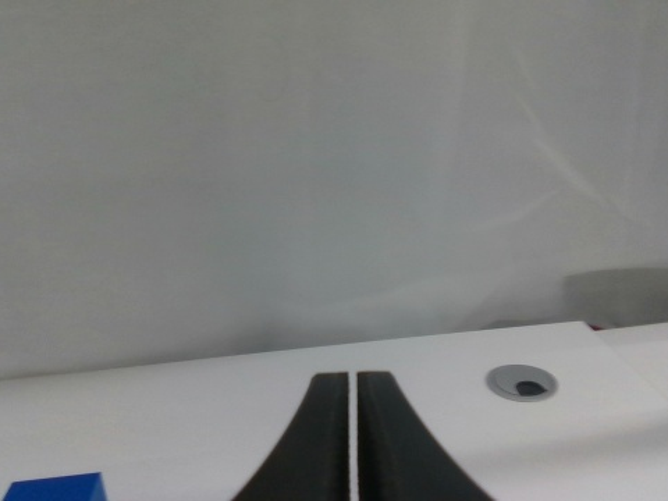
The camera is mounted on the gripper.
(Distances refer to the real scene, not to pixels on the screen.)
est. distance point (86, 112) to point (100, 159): 4.0 cm.
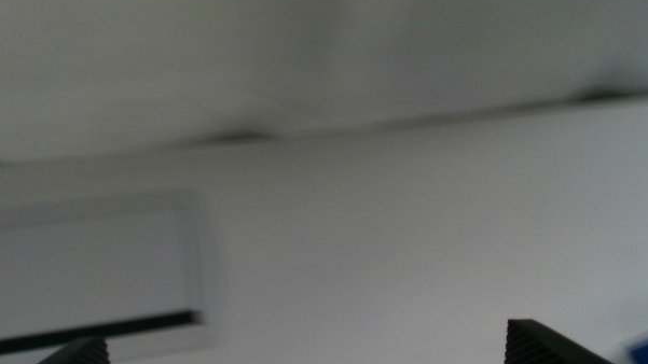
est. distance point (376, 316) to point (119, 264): 19.4 cm.
